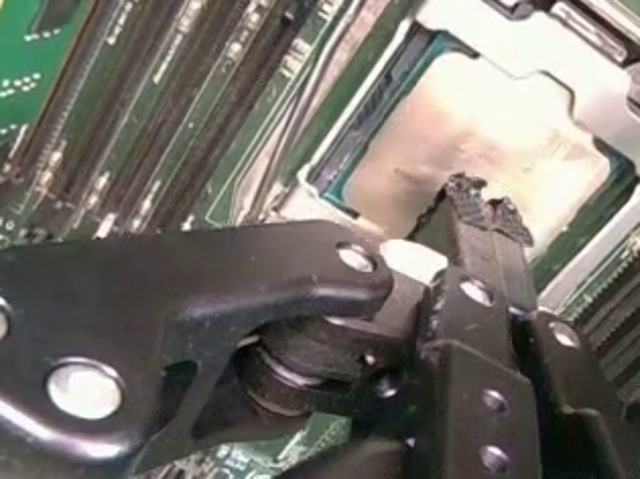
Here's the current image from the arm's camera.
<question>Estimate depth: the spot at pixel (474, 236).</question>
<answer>143mm</answer>
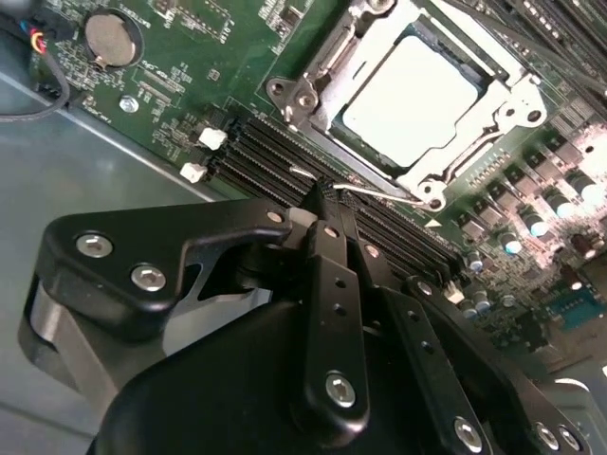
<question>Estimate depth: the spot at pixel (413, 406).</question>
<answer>71mm</answer>
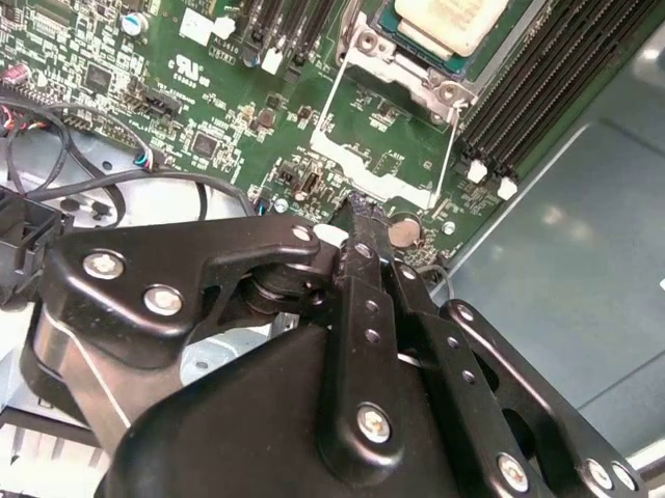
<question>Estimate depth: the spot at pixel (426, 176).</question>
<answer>230mm</answer>
